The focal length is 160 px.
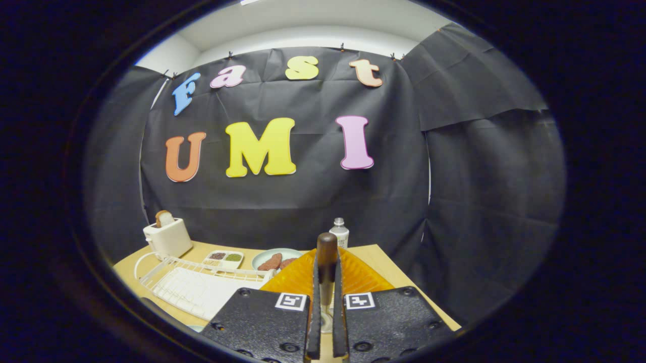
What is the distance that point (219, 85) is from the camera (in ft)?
1.91

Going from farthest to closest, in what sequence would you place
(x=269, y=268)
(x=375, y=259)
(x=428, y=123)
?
(x=428, y=123)
(x=375, y=259)
(x=269, y=268)

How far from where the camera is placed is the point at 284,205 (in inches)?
27.54

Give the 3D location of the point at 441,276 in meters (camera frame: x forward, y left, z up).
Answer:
(0.547, -0.594, -0.544)

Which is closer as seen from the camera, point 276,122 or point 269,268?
point 269,268

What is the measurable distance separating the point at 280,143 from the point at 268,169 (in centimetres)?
14.5

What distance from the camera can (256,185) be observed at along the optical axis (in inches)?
26.73

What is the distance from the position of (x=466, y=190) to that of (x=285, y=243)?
86.2 centimetres

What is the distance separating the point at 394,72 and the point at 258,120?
36.04 inches

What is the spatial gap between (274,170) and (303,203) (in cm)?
21.1

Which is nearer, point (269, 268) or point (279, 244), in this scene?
point (269, 268)

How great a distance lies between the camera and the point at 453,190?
0.58 m

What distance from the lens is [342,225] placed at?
469 millimetres

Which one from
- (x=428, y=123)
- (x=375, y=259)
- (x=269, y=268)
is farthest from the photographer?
(x=428, y=123)

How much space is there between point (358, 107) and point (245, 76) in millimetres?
678

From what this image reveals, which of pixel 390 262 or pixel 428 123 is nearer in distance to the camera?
pixel 390 262

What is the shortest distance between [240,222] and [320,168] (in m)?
0.48

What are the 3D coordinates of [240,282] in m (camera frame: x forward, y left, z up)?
(0.346, 0.261, -0.333)

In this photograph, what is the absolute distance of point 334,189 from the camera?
72.7cm

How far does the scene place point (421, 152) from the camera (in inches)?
30.11

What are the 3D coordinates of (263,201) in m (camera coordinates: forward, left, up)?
(0.685, 0.288, -0.082)

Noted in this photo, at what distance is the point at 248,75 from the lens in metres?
0.62

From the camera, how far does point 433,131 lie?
671 millimetres
